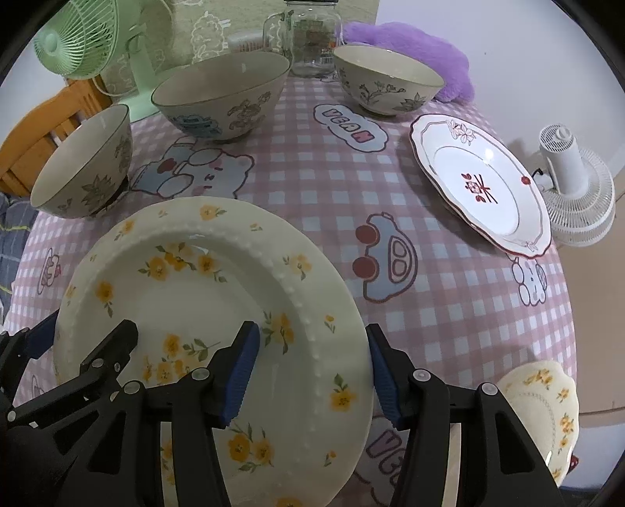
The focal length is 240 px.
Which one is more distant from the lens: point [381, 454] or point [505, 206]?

point [505, 206]

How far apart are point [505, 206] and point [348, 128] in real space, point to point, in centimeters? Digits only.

18.3

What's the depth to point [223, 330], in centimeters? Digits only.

12.7

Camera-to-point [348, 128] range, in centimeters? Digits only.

21.3

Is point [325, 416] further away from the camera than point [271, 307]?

Nope.

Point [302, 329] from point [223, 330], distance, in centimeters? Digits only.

5.2

